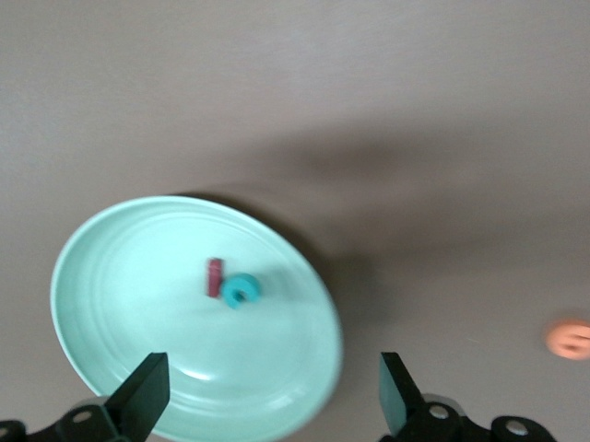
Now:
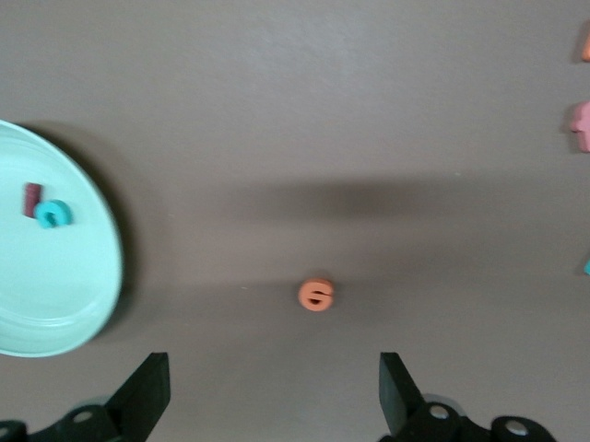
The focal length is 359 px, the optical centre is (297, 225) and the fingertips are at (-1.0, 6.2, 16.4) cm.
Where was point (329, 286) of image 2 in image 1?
out of view
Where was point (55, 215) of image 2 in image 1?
[244, 291]
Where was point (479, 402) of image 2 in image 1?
out of view
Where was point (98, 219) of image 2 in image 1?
[291, 286]
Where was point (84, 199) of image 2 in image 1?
[272, 266]
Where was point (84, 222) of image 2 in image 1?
[275, 292]
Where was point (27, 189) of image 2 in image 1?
[209, 267]
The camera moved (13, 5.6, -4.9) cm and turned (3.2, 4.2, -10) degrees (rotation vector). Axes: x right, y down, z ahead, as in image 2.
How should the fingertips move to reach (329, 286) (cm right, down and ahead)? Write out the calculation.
Same point in image 1: out of view, so can't triangulate
Depth by eye ≈ 27.8 cm
Right of the camera = (x - centre x) * depth / focal length = (329 - 297) * 27.8 / 359 = 2.5 cm
Down from the camera = (y - centre y) * depth / focal length = (286 - 225) * 27.8 / 359 = 4.7 cm
From the fingertips = (right, down, depth) - fingertips = (2.5, 4.7, 27.8) - (-1.0, 6.2, 16.4) = (3.5, -1.5, 11.4) cm
Between the fingers? no
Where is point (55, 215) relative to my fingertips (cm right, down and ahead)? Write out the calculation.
Same point in image 1: (244, 291)
Lens distortion: small
Without the rotation = (244, 291) rotated by (-3.2, -4.2, 10) degrees = (203, 300)
Shift in x = 203 - 55 = 148 px
Pixels from centre = 203 - 297 = -94 px
Depth = (focal length * move right - pixels from centre * move ahead) / shift = (359 * 13 - (-94) * (-4.9)) / 148 = (4667 - 460.6) / 148 = 4206.4 / 148 = 28.4 cm
Right of the camera ≈ -19.4 cm
Down from the camera ≈ -0.8 cm
From the fingertips = (right, down, depth) - fingertips = (-19.4, -0.8, 28.4) - (-1.0, 6.2, 16.4) = (-18.4, -7.0, 12.0) cm
Between the fingers? no
